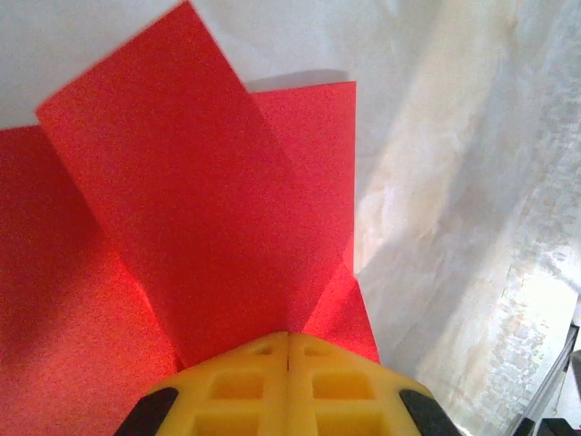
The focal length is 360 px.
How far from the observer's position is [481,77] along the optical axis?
13.4cm

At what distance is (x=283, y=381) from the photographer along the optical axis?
2.64 inches

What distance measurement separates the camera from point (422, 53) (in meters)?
0.105

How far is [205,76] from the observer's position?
0.200 ft

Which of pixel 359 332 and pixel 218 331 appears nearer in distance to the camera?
pixel 218 331

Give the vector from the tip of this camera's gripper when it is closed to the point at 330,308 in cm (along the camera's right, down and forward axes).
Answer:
(1.2, -1.0, 0.7)

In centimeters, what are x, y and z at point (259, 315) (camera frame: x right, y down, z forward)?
(-0.6, 2.2, 8.3)

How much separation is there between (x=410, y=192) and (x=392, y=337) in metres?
0.057

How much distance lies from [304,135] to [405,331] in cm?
9.9

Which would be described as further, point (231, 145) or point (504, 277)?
point (504, 277)

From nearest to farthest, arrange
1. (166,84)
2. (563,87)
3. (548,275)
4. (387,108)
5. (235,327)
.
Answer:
(166,84)
(235,327)
(387,108)
(563,87)
(548,275)

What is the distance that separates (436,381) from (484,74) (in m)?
0.146

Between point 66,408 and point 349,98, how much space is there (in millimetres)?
86

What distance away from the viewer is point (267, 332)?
0.282 feet

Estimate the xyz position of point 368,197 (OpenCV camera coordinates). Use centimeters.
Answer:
(2.4, -0.7, 10.4)

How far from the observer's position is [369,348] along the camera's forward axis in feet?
0.378

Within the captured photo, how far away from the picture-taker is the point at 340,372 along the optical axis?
0.072 metres

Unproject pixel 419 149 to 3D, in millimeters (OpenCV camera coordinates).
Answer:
(44, -23, 116)

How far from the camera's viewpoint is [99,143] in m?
0.053

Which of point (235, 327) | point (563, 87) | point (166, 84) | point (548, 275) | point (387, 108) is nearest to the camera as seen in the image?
point (166, 84)

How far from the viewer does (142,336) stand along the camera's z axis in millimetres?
66

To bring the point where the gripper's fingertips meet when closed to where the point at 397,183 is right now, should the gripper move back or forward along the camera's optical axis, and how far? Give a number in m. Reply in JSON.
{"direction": "forward", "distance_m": 0.019}

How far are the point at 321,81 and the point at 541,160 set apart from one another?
195 mm

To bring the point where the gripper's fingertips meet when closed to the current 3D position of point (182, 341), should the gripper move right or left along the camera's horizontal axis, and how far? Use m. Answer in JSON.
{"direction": "left", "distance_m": 0.021}

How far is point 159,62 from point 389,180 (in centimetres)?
7.6

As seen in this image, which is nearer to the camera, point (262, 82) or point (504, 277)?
point (262, 82)

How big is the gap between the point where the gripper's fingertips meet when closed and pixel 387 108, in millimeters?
72
